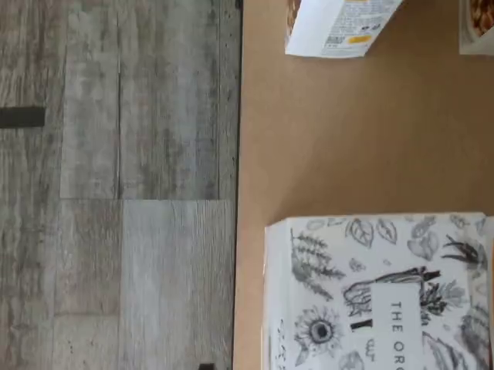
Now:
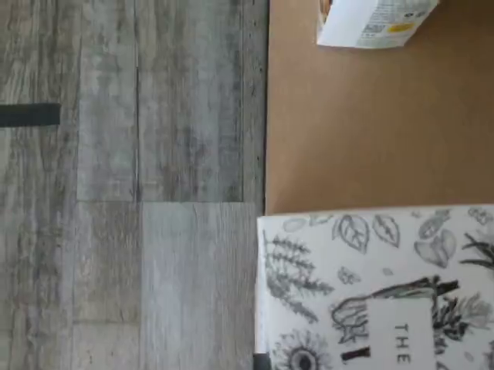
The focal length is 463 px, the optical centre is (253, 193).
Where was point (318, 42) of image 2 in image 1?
[286, 52]
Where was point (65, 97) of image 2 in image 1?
[50, 101]
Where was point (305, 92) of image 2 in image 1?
[274, 96]
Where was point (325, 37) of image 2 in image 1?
[292, 48]
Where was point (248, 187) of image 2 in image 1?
[223, 186]
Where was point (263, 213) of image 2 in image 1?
[237, 210]
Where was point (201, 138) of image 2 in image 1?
[180, 140]
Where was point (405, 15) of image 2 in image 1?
[362, 28]
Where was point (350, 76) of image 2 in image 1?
[315, 83]
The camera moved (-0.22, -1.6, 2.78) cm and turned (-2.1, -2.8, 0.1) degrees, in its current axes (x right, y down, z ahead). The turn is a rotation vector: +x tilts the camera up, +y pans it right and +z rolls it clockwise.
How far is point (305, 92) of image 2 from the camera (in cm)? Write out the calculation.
In image 1: (274, 96)
Lens distortion: small
Without the rotation = (274, 96) rotated by (2.1, 2.8, -0.1) degrees = (297, 78)
Shift in y = 78 - 92 = -14 px
Pixels from centre = 78 - 193 = -115 px
Depth = (focal length × move down - pixels from centre × move ahead) / shift = (463 × (-1.6) - (-115) × 2.78) / (-14) = (-740.8 - (-319.7)) / (-14) = -421.1 / (-14) = 30.1 cm
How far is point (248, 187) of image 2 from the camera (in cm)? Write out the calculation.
In image 1: (223, 186)
Lens distortion: small
Without the rotation = (223, 186) rotated by (2.1, 2.8, -0.1) degrees = (246, 169)
Shift in y = 169 - 187 = -18 px
Pixels from centre = 169 - 193 = -24 px
Depth = (focal length × move down - pixels from centre × move ahead) / shift = (463 × (-1.6) - (-24) × 2.78) / (-18) = (-740.8 - (-66.72)) / (-18) = -674.08 / (-18) = 37.4 cm
